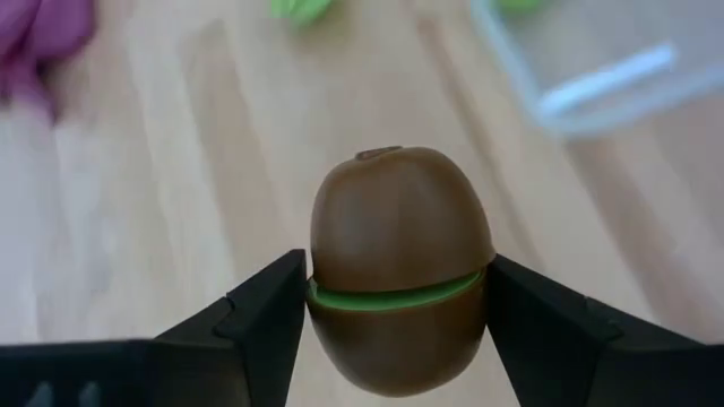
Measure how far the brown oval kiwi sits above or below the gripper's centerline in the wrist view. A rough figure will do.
Nudge it 0.01 m up.
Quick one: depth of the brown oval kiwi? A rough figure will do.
0.09 m, roughly.
